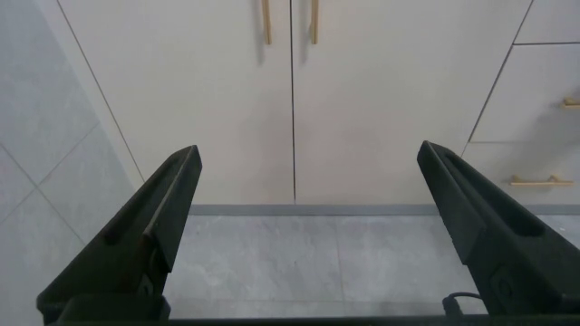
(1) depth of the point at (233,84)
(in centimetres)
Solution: 61.1 centimetres.
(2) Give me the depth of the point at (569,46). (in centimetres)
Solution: 55.2 centimetres, roughly.
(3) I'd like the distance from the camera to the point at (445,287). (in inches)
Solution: The point at (445,287) sits about 31.6 inches away.
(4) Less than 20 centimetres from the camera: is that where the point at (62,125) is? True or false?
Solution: false
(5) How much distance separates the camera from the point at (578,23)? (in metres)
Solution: Estimated at 0.523 metres.
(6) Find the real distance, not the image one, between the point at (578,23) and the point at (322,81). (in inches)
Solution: Straight line: 18.3 inches.
